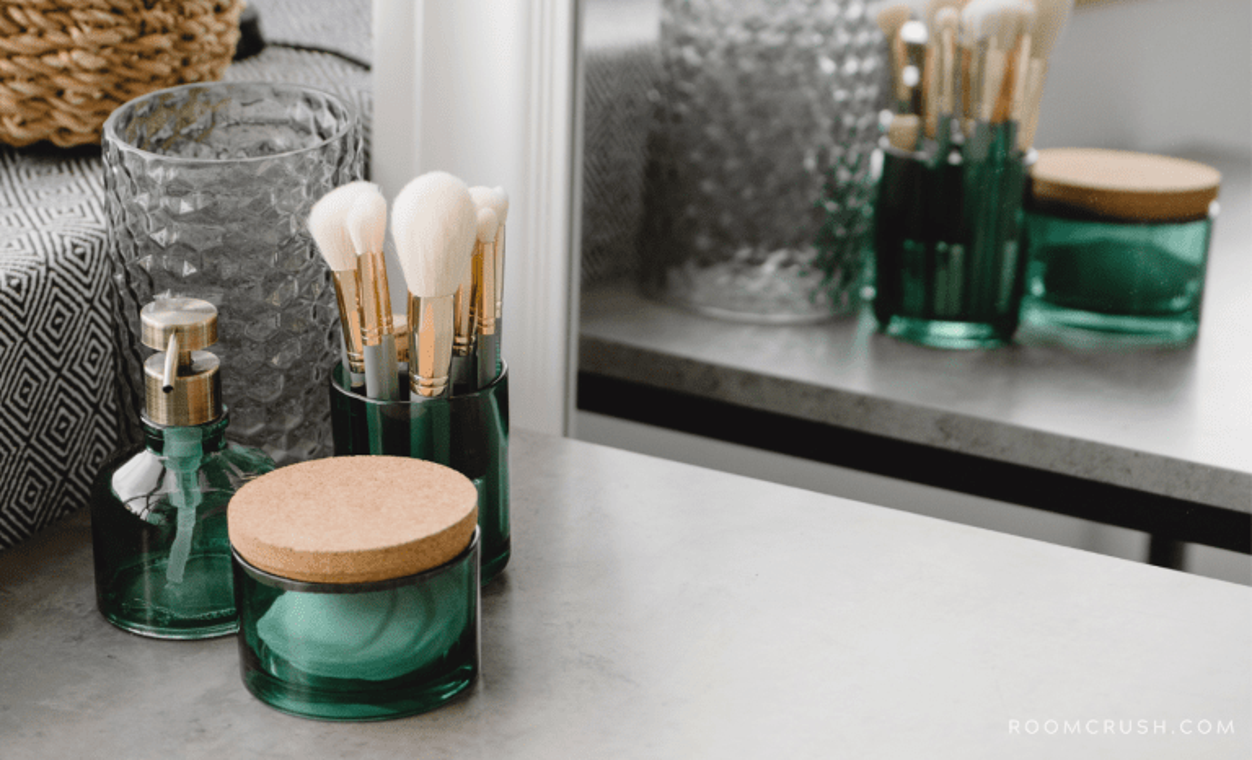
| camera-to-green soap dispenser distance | 91.6 cm |
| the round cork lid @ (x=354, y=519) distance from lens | 85.5 cm |
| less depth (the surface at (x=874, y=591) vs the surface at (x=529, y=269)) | The surface at (x=874, y=591) |
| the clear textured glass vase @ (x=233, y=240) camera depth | 98.4 cm |
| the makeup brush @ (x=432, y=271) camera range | 87.6 cm |
